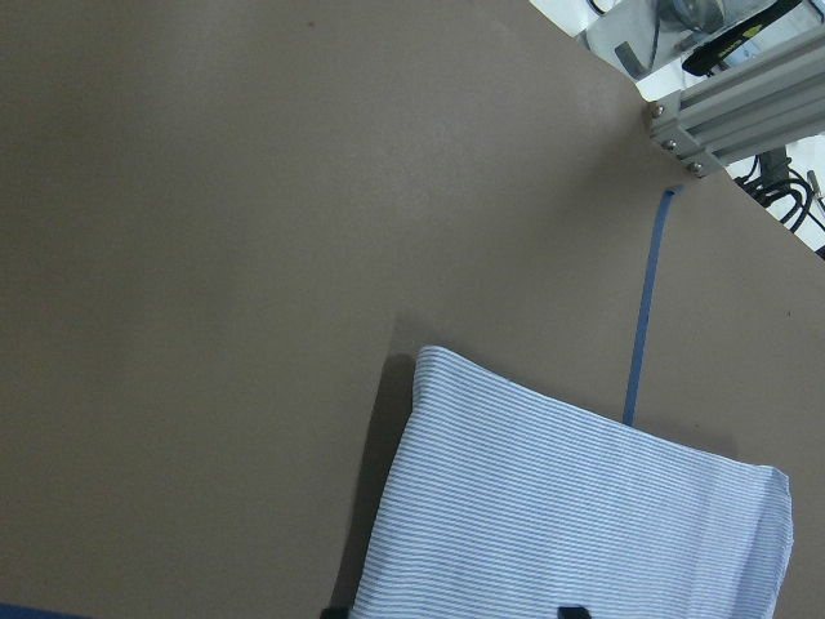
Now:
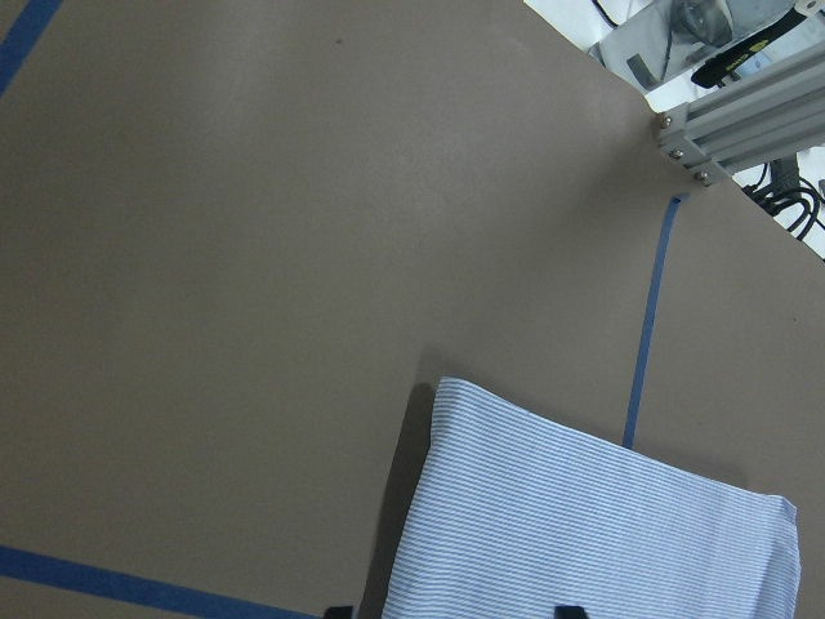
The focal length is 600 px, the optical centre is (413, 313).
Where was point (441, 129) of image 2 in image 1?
[423, 119]
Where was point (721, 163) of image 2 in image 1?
[715, 153]
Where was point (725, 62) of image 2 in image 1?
[715, 49]
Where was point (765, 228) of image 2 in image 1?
[758, 221]
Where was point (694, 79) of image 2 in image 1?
[685, 67]
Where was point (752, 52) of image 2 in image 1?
[745, 38]
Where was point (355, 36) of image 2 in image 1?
[328, 18]
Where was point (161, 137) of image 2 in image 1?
[112, 128]
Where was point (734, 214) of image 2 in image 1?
[727, 207]
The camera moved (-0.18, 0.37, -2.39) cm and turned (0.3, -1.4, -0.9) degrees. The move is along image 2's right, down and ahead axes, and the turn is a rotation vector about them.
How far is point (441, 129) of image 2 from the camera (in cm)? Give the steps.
Same point in image 1: (423, 119)
Lens distortion: small
With the camera's turn undone = (423, 119) rotated by (-0.3, 1.4, 0.9) degrees = (441, 123)
Shift in y = 123 - 129 = -6 px, too small to triangulate
Estimated depth ≈ 35.9 cm
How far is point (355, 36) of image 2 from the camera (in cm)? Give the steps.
Same point in image 1: (328, 18)
Lens distortion: small
With the camera's turn undone = (328, 18) rotated by (-0.3, 1.4, 0.9) degrees = (348, 22)
Shift in y = 22 - 36 = -14 px
Pixels from centre = 22 - 313 = -291 px
Depth = (focal length * move down - pixels from centre * move ahead) / shift = (600 * 0.37 - (-291) * (-2.39)) / (-14) = (222 - 695.49) / (-14) = -473.49 / (-14) = 33.8 cm
